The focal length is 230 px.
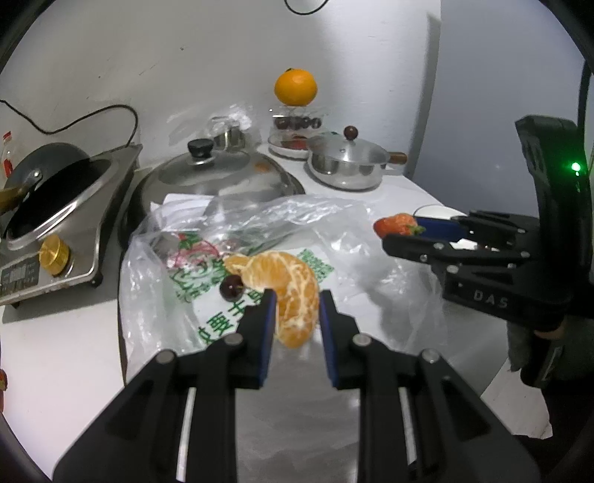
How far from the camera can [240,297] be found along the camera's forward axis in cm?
22.0

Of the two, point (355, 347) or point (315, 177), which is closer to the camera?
point (355, 347)

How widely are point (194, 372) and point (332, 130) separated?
2.413 feet

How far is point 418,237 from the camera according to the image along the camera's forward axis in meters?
0.144

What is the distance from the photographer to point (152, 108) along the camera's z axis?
417 mm

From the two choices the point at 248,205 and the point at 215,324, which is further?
the point at 248,205

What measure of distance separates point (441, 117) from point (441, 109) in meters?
0.023

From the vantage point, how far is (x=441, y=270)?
11.1 centimetres

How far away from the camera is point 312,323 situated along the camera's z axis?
4.52 inches

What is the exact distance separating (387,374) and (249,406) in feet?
0.462

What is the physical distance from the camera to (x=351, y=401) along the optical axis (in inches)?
5.88

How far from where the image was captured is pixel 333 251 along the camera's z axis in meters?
0.274

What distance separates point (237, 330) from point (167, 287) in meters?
0.108

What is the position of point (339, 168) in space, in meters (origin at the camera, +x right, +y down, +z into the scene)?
(0.073, -0.122, 0.369)

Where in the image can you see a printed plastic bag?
(230,308)

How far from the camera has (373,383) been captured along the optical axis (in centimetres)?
5.4

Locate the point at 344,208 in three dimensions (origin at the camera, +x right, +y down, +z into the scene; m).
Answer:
(0.055, -0.036, 0.253)

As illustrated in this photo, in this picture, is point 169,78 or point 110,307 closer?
point 110,307
